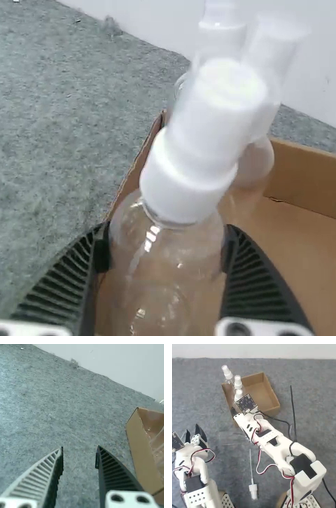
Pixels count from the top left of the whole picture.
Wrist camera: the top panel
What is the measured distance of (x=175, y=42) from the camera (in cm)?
40.0

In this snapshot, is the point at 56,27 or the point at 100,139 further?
the point at 56,27

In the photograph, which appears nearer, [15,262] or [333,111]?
[15,262]

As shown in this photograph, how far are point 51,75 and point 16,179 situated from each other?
0.442 ft

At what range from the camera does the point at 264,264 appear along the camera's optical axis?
10.2cm

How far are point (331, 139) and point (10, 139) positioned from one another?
30.5cm

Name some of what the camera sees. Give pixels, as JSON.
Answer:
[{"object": "clear plastic bottle", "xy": [164, 294]}, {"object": "capped bottle", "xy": [195, 161]}]

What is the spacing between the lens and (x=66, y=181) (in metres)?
0.236

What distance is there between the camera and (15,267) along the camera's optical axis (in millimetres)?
190

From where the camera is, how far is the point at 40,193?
22.6 centimetres

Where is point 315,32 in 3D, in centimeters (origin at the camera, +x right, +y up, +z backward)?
(15.1, 13.9, -33.7)

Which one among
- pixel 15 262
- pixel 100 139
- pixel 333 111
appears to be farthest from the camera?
pixel 333 111

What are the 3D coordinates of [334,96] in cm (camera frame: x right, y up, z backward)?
(18.3, 7.9, -36.5)

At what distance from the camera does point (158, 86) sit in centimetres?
33.9

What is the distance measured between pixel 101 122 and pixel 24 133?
66 millimetres

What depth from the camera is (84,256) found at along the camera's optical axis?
10.3 centimetres

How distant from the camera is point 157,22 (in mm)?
393
